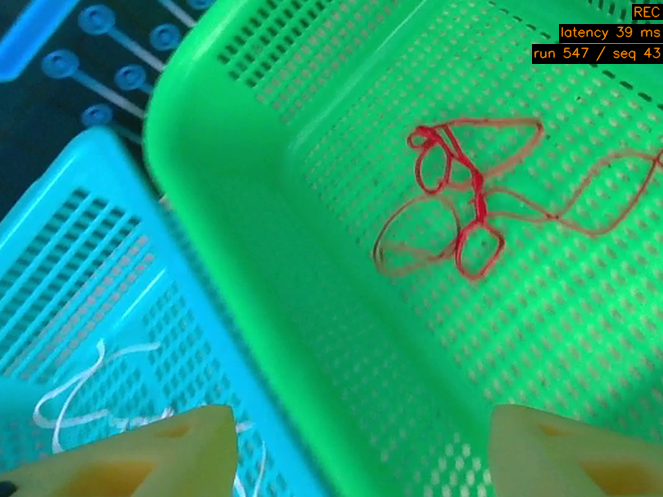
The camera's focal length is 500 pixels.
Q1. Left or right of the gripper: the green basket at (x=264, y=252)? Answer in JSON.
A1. {"answer": "left"}

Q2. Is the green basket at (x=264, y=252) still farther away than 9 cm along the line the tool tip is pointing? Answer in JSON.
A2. {"answer": true}

